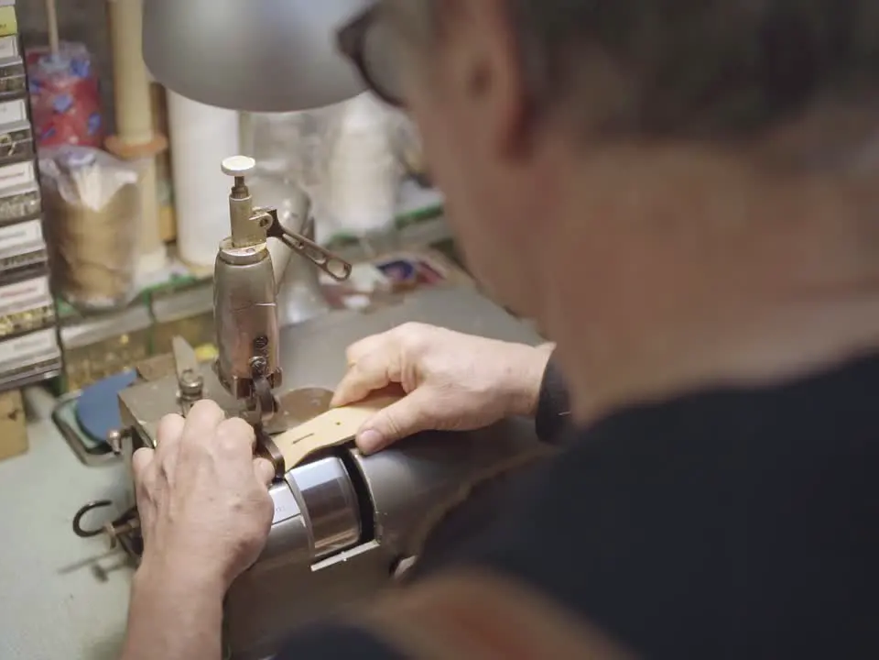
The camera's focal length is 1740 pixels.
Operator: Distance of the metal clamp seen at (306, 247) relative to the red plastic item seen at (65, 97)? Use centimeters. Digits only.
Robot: 40.3
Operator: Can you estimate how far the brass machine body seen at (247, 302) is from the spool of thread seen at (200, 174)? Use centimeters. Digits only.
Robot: 41.9
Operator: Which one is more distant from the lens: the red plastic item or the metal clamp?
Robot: red plastic item
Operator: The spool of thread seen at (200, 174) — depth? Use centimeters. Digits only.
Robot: 170.6
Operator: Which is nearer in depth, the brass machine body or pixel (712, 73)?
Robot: pixel (712, 73)
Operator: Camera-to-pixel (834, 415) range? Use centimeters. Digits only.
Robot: 83.5
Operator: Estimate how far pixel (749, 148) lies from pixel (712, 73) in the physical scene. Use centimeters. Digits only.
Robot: 4.2
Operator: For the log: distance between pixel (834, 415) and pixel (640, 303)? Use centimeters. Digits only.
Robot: 11.0
